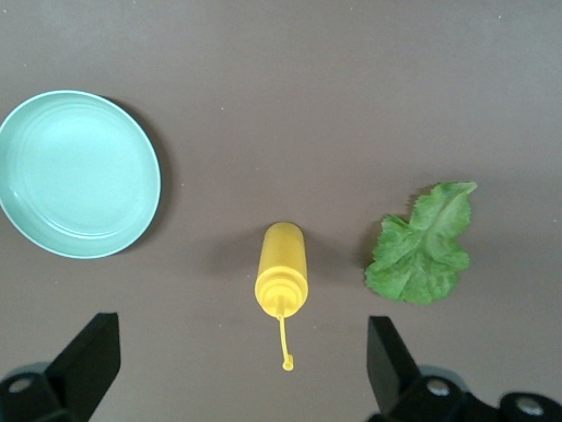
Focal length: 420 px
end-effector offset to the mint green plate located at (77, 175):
left: 9 inches, up: 1 inch and forward: 14 inches
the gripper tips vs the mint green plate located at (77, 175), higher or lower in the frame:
lower
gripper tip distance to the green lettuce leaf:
15 inches
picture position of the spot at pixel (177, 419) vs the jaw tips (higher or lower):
lower
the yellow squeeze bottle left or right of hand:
right
